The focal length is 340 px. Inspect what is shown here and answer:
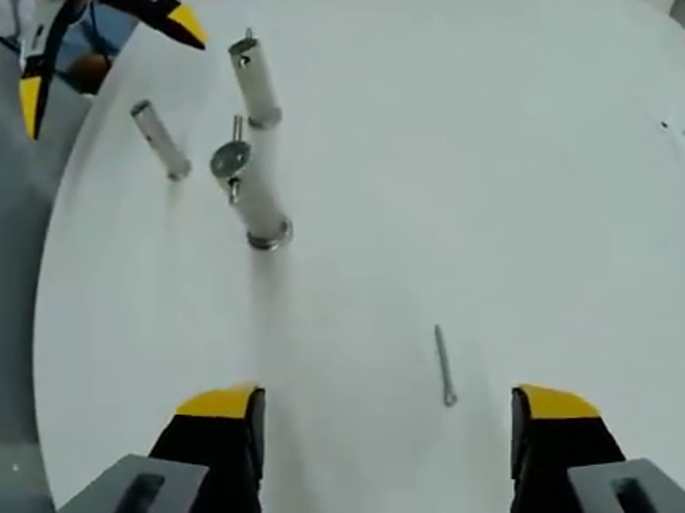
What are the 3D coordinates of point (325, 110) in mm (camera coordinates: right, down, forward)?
(-14, -103, 228)

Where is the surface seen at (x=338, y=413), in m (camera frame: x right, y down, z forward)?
(-0.003, 0.072, 0.146)

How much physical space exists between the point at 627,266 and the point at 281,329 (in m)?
0.207

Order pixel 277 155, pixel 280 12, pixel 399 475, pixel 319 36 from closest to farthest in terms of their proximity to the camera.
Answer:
pixel 399 475 < pixel 277 155 < pixel 319 36 < pixel 280 12

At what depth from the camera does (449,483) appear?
0.415 ft

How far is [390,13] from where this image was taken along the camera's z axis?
11.50 inches

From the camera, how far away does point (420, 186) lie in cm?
19.4

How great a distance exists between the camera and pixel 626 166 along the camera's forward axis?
0.190 metres

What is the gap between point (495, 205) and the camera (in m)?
0.185

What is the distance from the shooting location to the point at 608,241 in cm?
16.8

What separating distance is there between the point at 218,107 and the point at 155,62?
0.514ft

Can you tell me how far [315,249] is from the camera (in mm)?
182

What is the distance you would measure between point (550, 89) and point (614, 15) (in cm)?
38.7

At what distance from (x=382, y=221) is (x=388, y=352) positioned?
0.233 ft

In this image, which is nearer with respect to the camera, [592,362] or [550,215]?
[592,362]

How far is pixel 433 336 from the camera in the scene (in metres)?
0.157

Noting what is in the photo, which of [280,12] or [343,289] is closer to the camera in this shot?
[343,289]

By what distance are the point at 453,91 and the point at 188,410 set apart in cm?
25.8

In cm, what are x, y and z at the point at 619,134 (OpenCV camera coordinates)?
(23.0, -10.1, 20.5)

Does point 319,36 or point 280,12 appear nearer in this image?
point 319,36

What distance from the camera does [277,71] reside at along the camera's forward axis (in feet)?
0.839

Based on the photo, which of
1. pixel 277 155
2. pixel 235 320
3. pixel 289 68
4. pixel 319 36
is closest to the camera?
pixel 235 320

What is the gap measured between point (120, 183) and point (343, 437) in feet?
0.762
